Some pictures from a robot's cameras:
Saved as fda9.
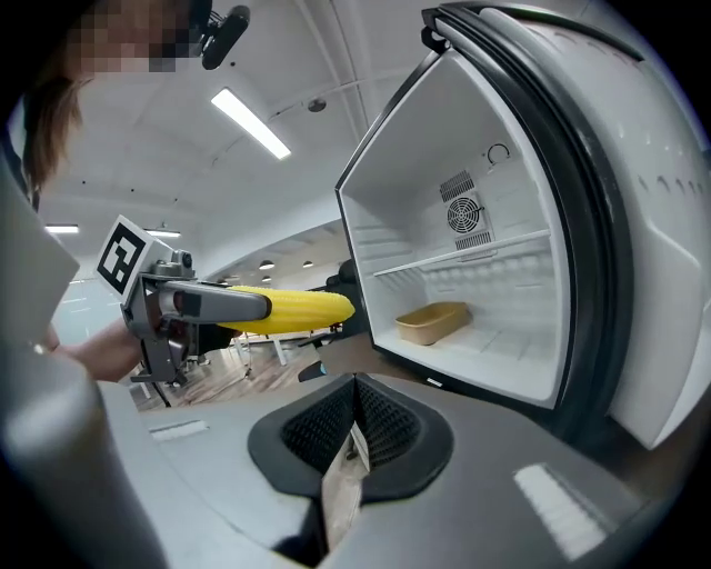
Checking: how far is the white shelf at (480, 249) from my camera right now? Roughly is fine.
~195 mm
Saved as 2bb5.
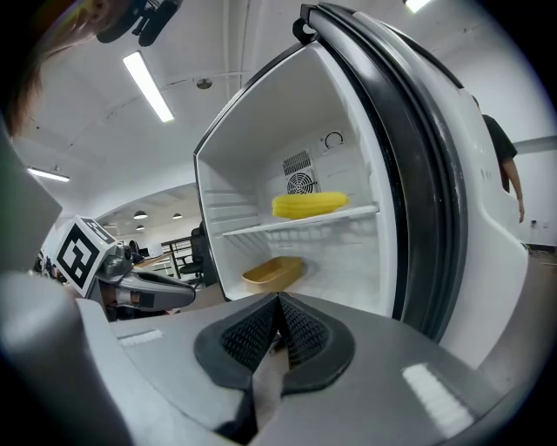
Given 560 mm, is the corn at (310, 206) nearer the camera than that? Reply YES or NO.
YES
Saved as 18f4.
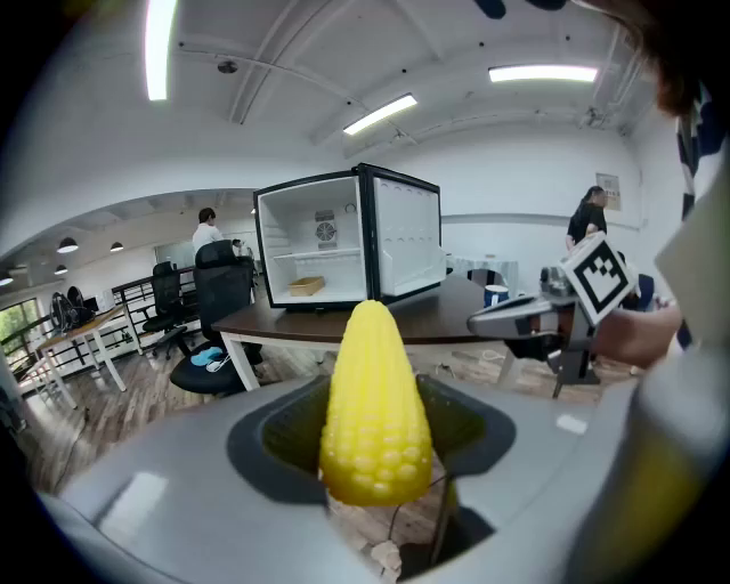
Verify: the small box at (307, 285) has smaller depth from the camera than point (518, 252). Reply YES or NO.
YES
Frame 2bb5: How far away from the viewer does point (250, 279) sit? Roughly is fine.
~364 mm
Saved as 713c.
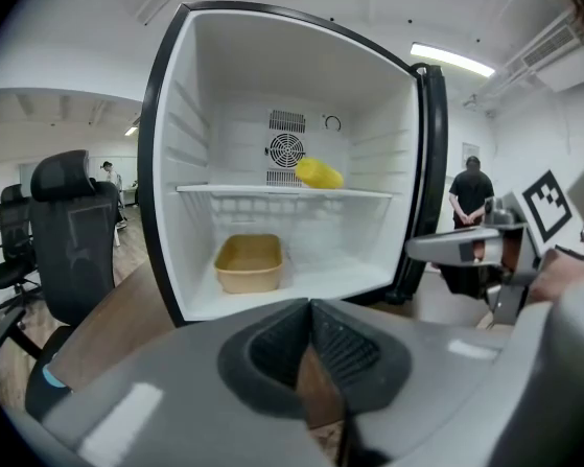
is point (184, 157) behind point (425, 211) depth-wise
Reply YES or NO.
NO
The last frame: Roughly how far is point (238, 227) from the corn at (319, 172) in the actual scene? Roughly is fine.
~247 mm
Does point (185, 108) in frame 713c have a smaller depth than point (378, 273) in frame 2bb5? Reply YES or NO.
YES
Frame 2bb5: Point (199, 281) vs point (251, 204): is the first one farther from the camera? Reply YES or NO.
YES
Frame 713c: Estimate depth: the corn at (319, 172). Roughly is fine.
~241 mm
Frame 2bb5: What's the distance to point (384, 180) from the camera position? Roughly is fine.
~94 mm
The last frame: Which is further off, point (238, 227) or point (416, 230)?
point (238, 227)
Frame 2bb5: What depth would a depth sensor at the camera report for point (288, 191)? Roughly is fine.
~404 mm
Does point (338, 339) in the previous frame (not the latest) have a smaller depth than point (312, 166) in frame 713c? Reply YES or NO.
NO
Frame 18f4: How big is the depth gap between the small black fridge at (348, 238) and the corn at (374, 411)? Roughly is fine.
~692 mm
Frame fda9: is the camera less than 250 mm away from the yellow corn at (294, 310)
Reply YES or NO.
YES
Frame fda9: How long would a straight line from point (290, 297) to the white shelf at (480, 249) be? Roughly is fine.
~252 mm
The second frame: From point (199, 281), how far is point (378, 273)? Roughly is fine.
~2884 mm
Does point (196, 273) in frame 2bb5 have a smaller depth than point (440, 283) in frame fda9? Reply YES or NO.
NO
